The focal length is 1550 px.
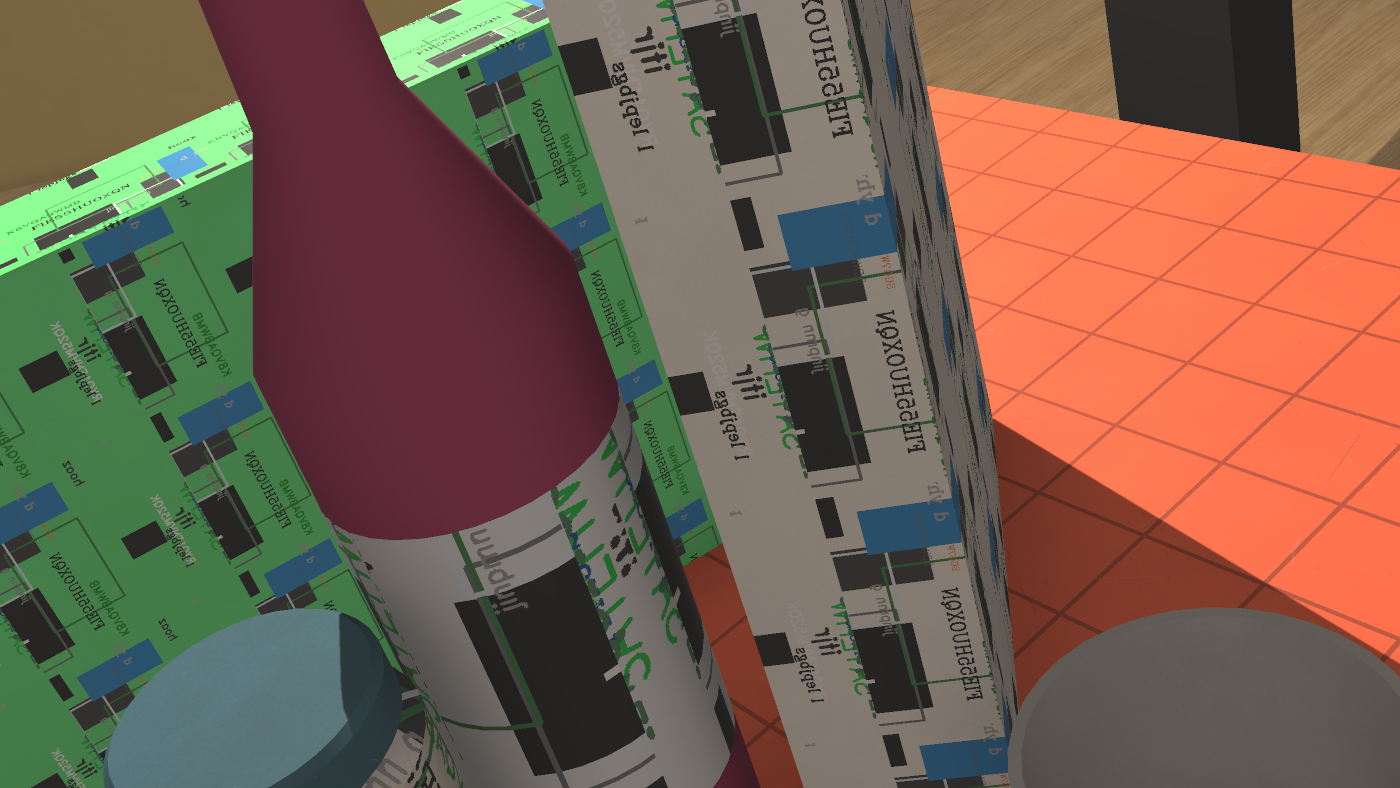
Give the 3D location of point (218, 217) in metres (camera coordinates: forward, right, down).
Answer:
(0.420, -0.130, -0.048)

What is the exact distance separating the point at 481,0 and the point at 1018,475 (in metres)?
0.242

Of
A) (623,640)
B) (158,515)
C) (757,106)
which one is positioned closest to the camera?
(757,106)

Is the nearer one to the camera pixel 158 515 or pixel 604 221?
pixel 158 515

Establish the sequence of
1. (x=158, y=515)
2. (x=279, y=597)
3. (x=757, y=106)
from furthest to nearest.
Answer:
(x=279, y=597) → (x=158, y=515) → (x=757, y=106)

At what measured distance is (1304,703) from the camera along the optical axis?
0.359 m

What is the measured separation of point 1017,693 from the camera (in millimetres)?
460

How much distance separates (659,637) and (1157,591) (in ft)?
0.594

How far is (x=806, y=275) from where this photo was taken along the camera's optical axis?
31.6 cm

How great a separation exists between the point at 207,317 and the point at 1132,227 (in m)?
0.396

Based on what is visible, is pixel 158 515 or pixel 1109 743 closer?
pixel 1109 743

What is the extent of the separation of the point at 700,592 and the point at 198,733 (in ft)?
0.770

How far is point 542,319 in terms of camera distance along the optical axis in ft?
1.084

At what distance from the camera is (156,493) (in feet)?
1.444

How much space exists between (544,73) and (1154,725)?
24.5 centimetres

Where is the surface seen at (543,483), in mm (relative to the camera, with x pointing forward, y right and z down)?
(341, -34, 20)

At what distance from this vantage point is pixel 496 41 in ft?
1.467

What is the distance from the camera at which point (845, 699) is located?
38.4 cm

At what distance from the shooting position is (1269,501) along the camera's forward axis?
49.9 centimetres

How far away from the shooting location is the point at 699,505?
542 mm

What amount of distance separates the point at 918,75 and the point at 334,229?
21.9 centimetres

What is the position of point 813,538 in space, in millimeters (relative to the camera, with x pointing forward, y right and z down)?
(356, 26, 33)

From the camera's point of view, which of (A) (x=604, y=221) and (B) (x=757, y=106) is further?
(A) (x=604, y=221)
